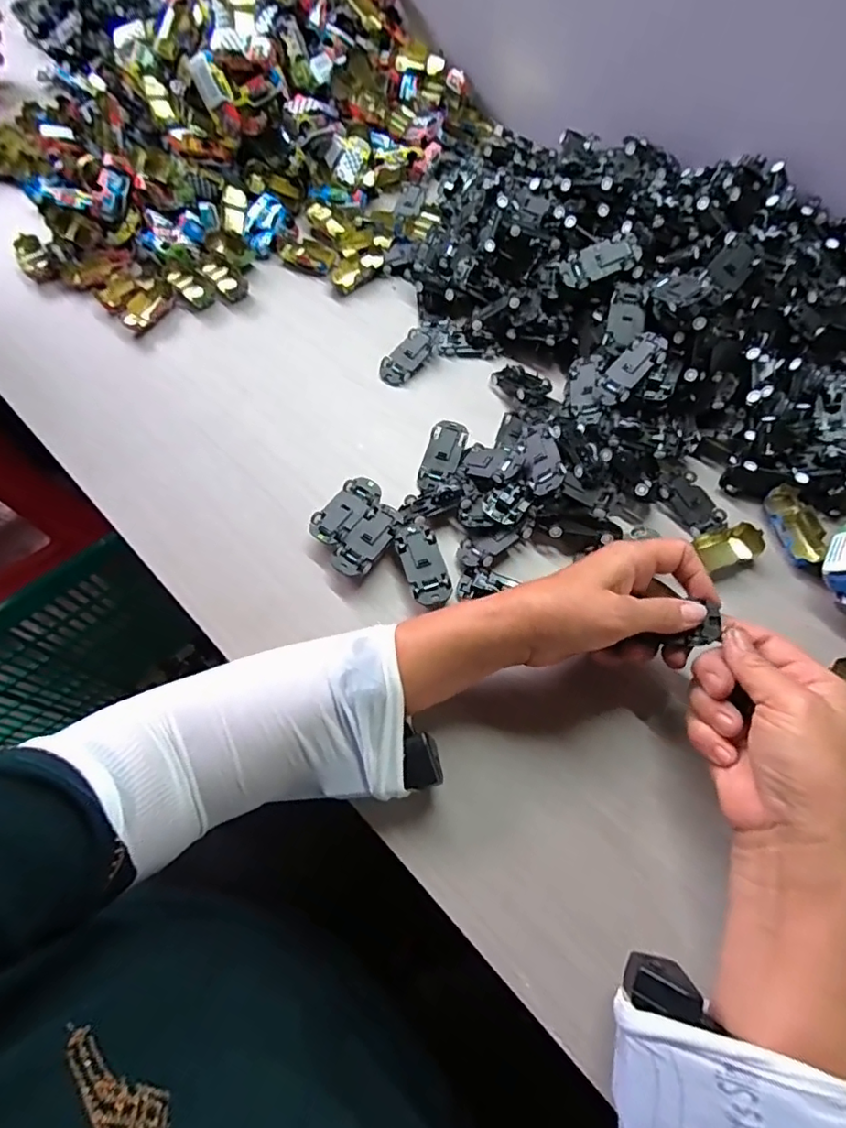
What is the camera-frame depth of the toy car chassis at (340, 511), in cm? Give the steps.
Opposite edges: (314, 538), (374, 482)
Actual span across the line of sight ≈ 6.5 cm
Span in the image = √((374 - 314)² + (538 - 482)²) = 82 px
Focal length ≈ 540 px
Distance from the camera = focal length × actual span / span in the image = 540 × 6.5 / 82 = 42.8 cm
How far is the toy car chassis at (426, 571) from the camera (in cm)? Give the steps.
Opposite edges: (407, 524), (439, 608)
Actual span across the line of sight ≈ 6.7 cm
Span in the image = √((439 - 407)² + (608 - 524)²) = 90 px
Distance from the camera = focal length × actual span / span in the image = 540 × 6.7 / 90 = 40.2 cm
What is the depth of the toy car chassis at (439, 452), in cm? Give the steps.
Opposite edges: (450, 421), (426, 493)
Actual span across the line of sight ≈ 6.3 cm
Span in the image = √((450 - 426)² + (493 - 421)²) = 76 px
Distance from the camera = focal length × actual span / span in the image = 540 × 6.3 / 76 = 44.8 cm
